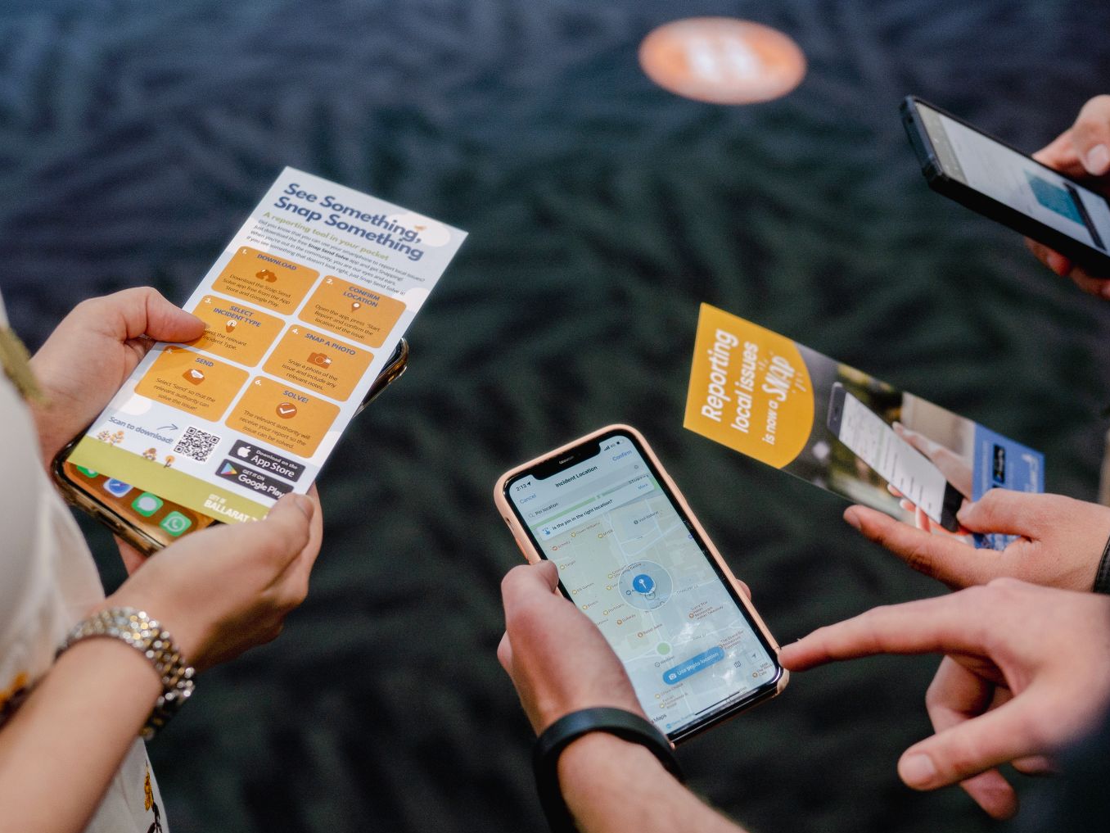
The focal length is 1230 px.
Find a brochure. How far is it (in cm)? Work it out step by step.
Position in the image: (272, 351)
Edge pixels: (148, 489), (400, 210)
Apparent size = sqrt((400 - 148)^2 + (489 - 210)^2) = 376 px
Actual size: about 16.6 cm
Distance = focal length * actual size / apparent size = 1230 * 16.6 / 376 = 54.3 cm
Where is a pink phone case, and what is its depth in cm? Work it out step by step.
Position in the image: (677, 500)
Edge pixels: (533, 458), (785, 671)
Apparent size = sqrt((785 - 533)^2 + (671 - 458)^2) = 330 px
Actual size: about 15.4 cm
Distance = focal length * actual size / apparent size = 1230 * 15.4 / 330 = 57.4 cm
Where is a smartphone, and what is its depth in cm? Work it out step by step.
Position in the image: (153, 509)
Edge pixels: (78, 509), (405, 368)
Apparent size = sqrt((405 - 78)^2 + (509 - 368)^2) = 356 px
Actual size: about 14.6 cm
Distance = focal length * actual size / apparent size = 1230 * 14.6 / 356 = 50.4 cm
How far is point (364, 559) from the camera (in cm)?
80.0
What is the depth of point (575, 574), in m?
0.573
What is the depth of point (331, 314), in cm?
56.1
